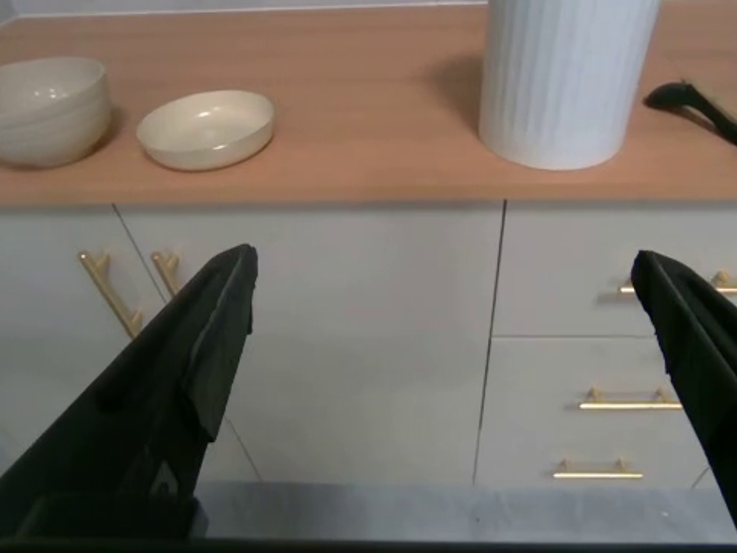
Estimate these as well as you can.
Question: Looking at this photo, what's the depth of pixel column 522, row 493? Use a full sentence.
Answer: The distance between the lens and pixel column 522, row 493 is 82.1 cm.

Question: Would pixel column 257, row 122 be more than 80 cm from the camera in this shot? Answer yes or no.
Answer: No

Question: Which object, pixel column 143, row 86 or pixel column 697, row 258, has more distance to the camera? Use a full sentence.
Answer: Comparing how far pixel column 143, row 86 and pixel column 697, row 258 are from the camera, the farther is pixel column 143, row 86.

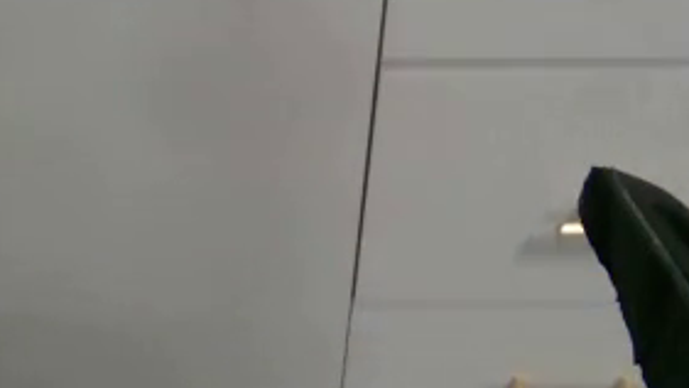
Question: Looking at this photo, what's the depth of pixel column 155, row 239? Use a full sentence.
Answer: The distance between the lens and pixel column 155, row 239 is 48.0 cm.

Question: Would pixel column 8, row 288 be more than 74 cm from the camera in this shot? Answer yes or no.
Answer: No

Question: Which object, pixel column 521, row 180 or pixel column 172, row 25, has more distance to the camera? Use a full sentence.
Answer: Comparing how far pixel column 521, row 180 and pixel column 172, row 25 are from the camera, the farther is pixel column 521, row 180.

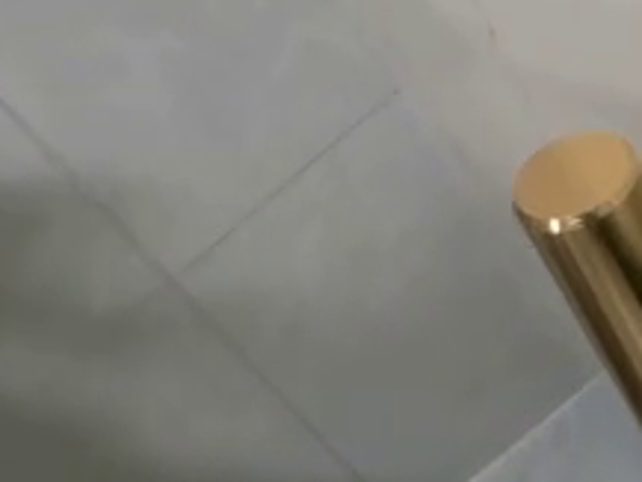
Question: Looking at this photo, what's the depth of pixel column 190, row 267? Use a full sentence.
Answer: The distance between the lens and pixel column 190, row 267 is 67.2 cm.

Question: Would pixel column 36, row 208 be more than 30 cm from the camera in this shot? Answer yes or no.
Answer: Yes

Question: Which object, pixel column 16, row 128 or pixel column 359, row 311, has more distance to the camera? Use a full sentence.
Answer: Comparing how far pixel column 16, row 128 and pixel column 359, row 311 are from the camera, the farther is pixel column 359, row 311.

